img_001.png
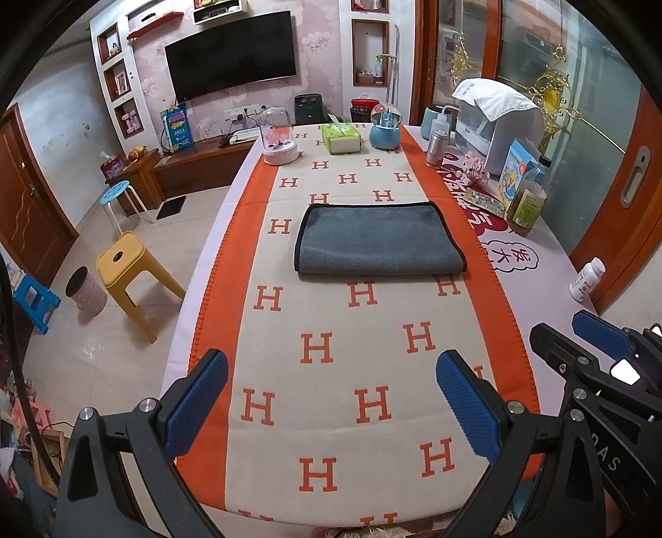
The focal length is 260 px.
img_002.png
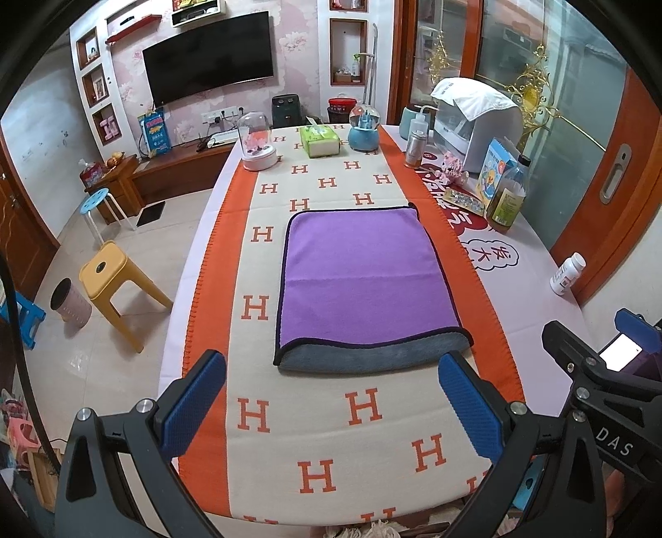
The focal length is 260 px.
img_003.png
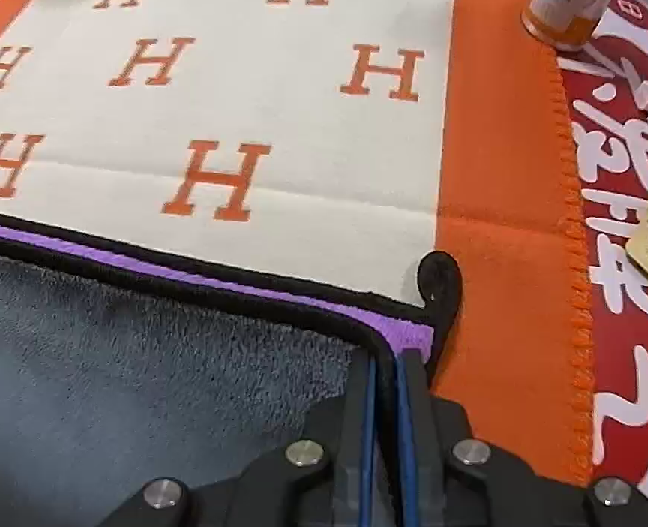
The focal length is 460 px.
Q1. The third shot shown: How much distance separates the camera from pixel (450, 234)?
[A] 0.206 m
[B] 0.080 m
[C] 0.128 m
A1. A

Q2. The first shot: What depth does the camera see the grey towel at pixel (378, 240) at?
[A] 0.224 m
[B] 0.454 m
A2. B

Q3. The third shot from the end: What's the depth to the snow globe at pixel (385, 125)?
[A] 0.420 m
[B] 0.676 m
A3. B

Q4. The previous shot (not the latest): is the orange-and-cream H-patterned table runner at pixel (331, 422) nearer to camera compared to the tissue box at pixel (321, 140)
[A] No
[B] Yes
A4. B

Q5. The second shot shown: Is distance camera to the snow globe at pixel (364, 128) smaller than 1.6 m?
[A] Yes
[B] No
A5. A

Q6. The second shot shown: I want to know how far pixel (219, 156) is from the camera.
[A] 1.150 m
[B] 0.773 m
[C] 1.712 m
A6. C

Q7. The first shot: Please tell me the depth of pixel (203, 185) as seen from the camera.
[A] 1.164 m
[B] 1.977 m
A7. B

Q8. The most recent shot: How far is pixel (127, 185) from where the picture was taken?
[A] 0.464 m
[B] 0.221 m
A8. B

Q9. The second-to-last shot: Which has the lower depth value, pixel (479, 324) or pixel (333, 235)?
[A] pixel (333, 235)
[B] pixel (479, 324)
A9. B

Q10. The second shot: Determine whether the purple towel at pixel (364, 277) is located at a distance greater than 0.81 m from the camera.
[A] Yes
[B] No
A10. B

